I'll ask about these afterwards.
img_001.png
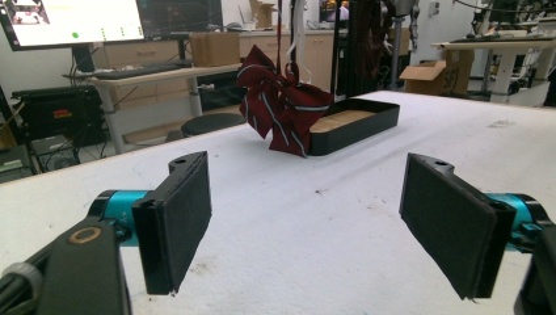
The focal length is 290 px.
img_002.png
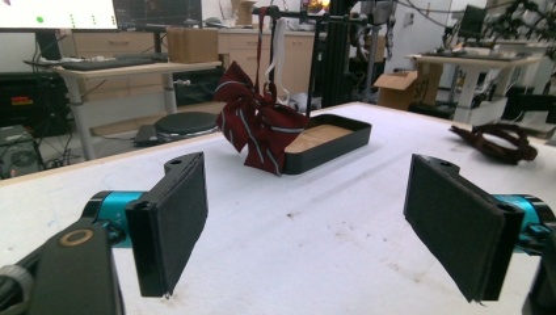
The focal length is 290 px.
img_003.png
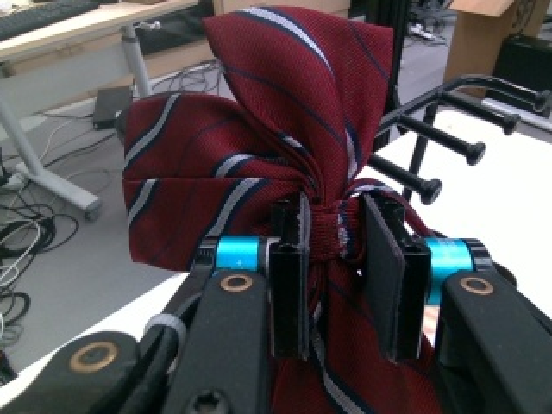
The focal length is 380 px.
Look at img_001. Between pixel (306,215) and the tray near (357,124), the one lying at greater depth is the tray near (357,124).
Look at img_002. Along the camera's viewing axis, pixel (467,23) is 2.55 m out.
